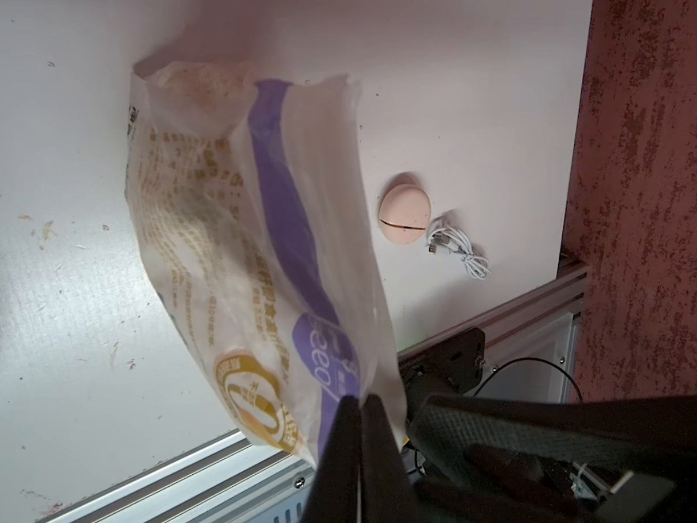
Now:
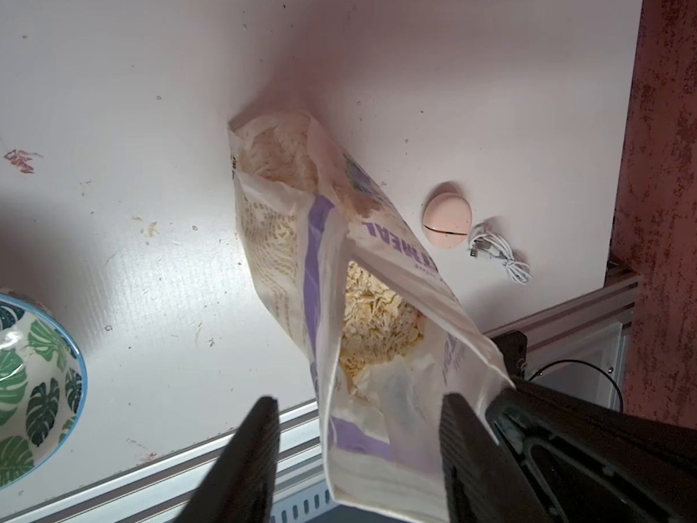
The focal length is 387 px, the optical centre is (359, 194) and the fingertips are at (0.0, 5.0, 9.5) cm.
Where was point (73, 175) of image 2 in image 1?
out of view
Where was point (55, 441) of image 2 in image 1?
out of view
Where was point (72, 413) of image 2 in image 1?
out of view
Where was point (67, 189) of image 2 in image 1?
out of view
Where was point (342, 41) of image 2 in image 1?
[286, 8]
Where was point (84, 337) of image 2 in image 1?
out of view
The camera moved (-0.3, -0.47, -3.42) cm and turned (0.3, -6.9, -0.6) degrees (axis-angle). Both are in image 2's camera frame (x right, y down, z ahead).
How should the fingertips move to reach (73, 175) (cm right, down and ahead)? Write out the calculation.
Same point in image 1: out of view, so can't triangulate
Depth: about 24.4 cm
Right of the camera = (x - centre x) * depth / focal length = (73 - 359) * 24.4 / 387 = -18.0 cm
Down from the camera = (y - centre y) * depth / focal length = (175 - 194) * 24.4 / 387 = -1.2 cm
Offset = (right, down, depth) - fingertips = (-18.0, -1.2, 24.4) - (0.0, 5.0, 9.5) = (-18.0, -6.2, 14.9) cm
If I closed now, would that point be between the fingertips? no
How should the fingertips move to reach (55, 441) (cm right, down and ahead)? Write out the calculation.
Same point in image 1: out of view, so can't triangulate
Depth: about 22.5 cm
Right of the camera: about -17.7 cm
Down from the camera: about 13.5 cm
Offset = (right, down, depth) - fingertips = (-17.7, 13.5, 22.5) - (0.0, 5.0, 9.5) = (-17.7, 8.5, 13.0) cm
If I closed now, would that point be between the fingertips? no
